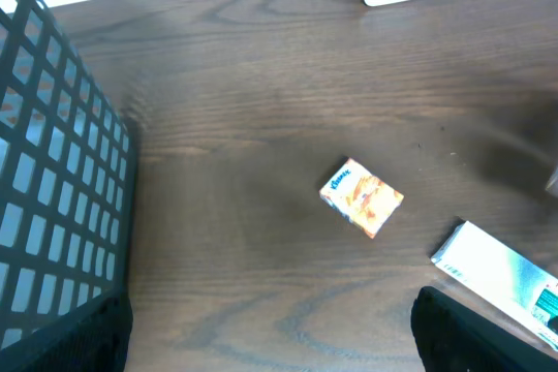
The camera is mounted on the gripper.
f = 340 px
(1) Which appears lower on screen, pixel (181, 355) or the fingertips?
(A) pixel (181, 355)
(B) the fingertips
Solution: (A)
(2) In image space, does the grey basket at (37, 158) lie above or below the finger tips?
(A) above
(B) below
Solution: (A)
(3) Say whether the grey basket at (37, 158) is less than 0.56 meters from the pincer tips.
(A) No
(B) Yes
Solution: (B)
